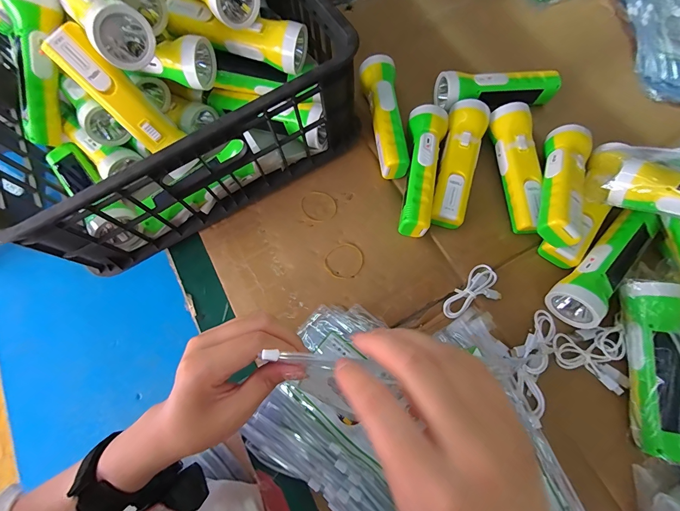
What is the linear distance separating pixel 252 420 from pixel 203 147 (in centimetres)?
27.1

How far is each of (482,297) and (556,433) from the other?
0.525 feet

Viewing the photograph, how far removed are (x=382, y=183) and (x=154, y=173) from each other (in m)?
0.269

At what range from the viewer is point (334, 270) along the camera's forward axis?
394 mm

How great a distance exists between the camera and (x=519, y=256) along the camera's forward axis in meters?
0.404

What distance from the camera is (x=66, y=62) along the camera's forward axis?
1.064ft

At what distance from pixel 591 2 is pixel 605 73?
0.524ft

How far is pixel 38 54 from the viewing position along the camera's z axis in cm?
37.5

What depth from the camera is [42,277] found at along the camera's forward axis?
116.9 centimetres

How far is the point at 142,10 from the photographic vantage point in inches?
14.46

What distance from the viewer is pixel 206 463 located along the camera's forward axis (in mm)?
430

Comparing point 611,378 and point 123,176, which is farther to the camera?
point 611,378

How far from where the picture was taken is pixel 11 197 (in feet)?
1.126

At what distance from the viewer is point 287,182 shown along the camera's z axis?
0.430 meters

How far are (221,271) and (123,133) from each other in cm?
20.5

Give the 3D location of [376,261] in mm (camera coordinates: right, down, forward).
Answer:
(44, 8, 398)

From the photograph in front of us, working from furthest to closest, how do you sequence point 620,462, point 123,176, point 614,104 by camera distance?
point 614,104 → point 620,462 → point 123,176

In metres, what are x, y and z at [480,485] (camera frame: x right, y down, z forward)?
(0.057, 0.094, 0.133)

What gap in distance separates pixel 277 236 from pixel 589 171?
402mm

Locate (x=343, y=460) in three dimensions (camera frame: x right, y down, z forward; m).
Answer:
(0.003, 0.189, 0.301)

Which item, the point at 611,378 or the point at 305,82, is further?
the point at 611,378

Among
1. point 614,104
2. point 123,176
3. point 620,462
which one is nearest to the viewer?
point 123,176

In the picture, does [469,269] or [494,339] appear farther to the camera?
[469,269]
